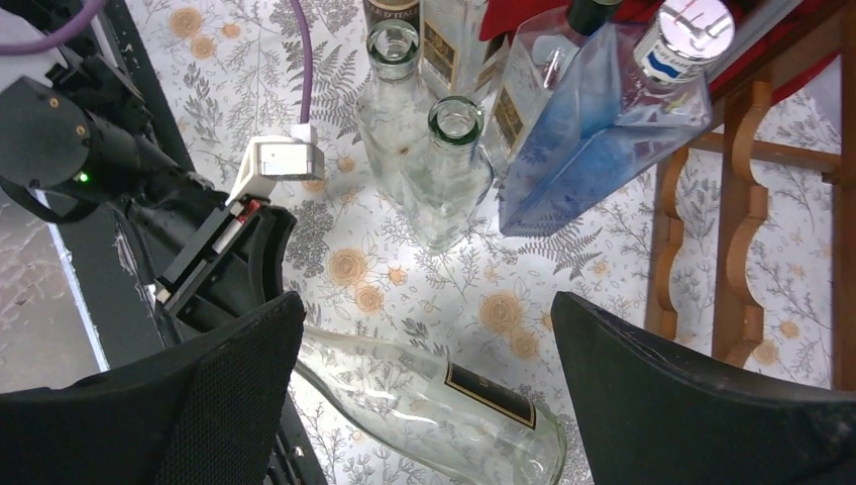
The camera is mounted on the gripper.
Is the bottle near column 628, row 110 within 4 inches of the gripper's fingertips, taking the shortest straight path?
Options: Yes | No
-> No
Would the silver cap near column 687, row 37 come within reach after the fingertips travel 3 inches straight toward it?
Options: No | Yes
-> No
